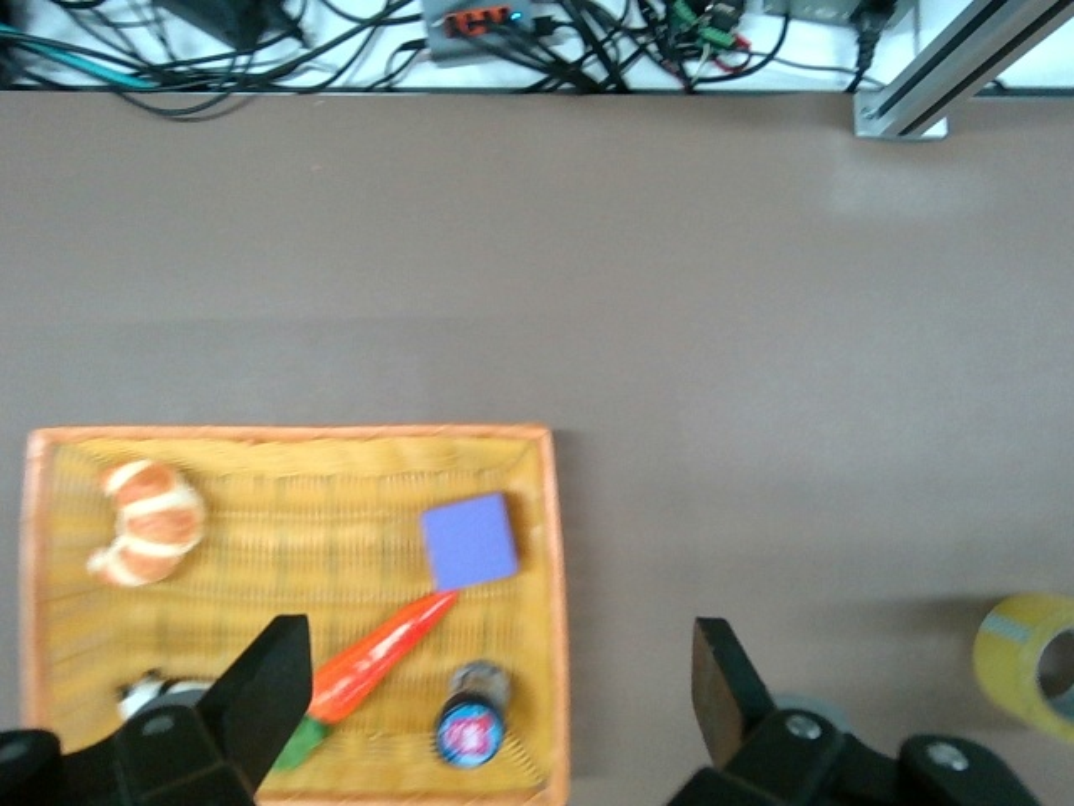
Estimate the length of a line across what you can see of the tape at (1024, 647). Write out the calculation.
Actual size ≈ 9.8 cm
Opposite edges: (1023, 595), (1023, 721)
Apparent size = 721 − 595 = 126 px
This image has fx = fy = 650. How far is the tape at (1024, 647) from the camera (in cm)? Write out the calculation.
Depth = focal length × actual size / apparent size = 650 × 9.8 / 126 = 50.6 cm
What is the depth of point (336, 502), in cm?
54.4
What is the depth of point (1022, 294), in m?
0.57
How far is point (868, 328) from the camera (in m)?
0.57
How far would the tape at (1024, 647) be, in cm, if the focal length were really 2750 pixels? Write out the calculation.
Depth = focal length × actual size / apparent size = 2750 × 9.8 / 126 = 213.9 cm
